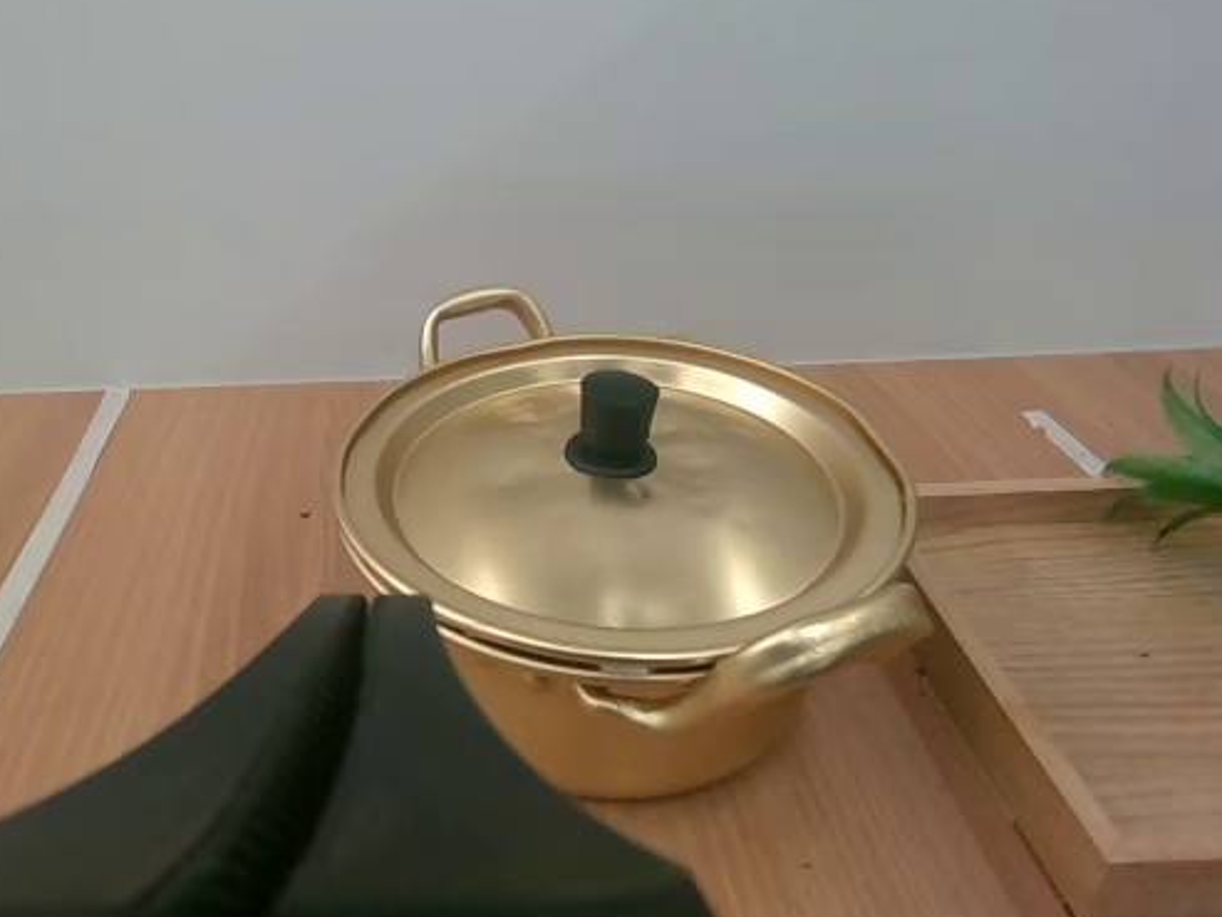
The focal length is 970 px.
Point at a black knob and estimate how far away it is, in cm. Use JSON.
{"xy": [611, 447], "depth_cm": 27.9}
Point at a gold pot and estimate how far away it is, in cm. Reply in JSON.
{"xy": [653, 534], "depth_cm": 26.0}
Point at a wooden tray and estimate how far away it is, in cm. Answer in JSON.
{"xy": [1089, 653], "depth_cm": 30.8}
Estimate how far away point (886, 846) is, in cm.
25.8
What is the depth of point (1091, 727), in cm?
28.1
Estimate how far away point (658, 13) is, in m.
0.418
